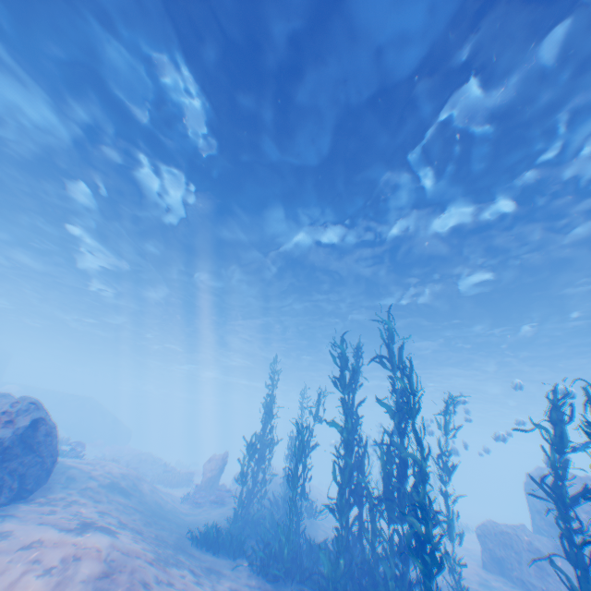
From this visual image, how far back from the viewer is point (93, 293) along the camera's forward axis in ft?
81.0

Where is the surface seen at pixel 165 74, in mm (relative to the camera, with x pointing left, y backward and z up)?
(3952, -9000, 6736)

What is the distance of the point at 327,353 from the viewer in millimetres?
29422

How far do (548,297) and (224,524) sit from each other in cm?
1942

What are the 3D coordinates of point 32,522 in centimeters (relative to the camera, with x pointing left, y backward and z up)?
(620, -698, -535)

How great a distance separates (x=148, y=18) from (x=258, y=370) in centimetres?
3649

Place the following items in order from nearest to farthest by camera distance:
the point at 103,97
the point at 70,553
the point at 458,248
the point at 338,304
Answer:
the point at 70,553, the point at 103,97, the point at 458,248, the point at 338,304

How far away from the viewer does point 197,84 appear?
9.12 metres

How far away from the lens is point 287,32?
7.69m

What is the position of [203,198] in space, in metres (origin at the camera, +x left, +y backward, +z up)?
(4.14, -13.30, 4.39)

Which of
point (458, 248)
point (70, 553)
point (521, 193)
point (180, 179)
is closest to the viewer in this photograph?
point (70, 553)

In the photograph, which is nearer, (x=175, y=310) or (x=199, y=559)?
(x=199, y=559)

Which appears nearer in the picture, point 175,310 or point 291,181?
point 291,181

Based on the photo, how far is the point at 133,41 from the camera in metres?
8.36

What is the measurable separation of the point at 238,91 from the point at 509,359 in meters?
27.1

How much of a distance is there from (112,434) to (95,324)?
16.0 metres

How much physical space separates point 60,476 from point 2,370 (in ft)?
153

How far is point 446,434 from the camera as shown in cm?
1029

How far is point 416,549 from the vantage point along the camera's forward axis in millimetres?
6734

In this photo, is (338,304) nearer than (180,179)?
No

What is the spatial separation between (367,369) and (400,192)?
24386 millimetres

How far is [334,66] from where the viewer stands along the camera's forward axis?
26.8ft

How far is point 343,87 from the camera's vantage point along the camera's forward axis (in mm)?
8609
